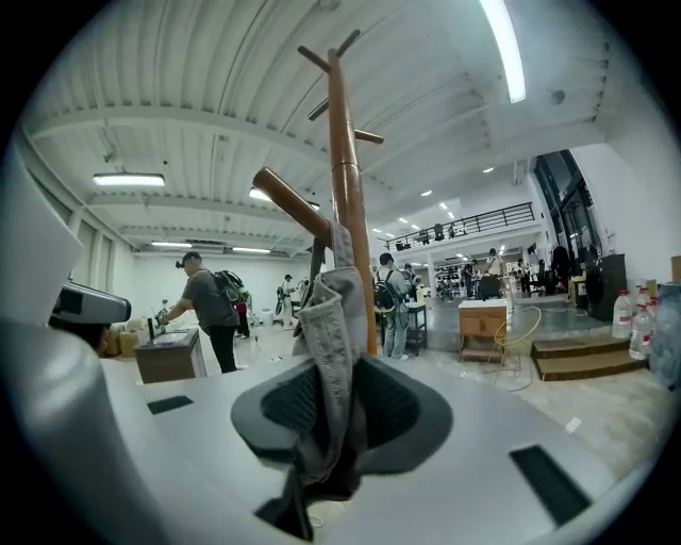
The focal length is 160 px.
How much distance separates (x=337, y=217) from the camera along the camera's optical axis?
15.4 cm

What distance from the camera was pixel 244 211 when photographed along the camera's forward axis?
2.947 metres

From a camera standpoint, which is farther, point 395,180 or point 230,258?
point 230,258

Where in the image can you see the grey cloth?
(330, 351)

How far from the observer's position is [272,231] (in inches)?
174.43

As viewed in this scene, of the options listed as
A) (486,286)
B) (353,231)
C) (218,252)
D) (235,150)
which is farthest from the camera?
(218,252)

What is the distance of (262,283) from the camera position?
15.526ft

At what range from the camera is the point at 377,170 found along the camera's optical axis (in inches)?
94.10

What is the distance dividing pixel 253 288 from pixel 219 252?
5.106 feet

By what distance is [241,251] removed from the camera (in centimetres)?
447.9

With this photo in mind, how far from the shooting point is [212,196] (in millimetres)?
2395

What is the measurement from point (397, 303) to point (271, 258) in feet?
13.626

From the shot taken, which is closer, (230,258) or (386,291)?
(386,291)

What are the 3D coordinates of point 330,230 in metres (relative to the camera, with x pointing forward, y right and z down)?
(0.119, -0.010, -0.033)

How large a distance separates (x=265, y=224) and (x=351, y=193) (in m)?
4.472

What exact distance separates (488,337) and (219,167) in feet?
14.857

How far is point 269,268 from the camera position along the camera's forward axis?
481.8 centimetres

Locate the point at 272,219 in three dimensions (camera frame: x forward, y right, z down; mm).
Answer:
(3361, -1601, -1218)
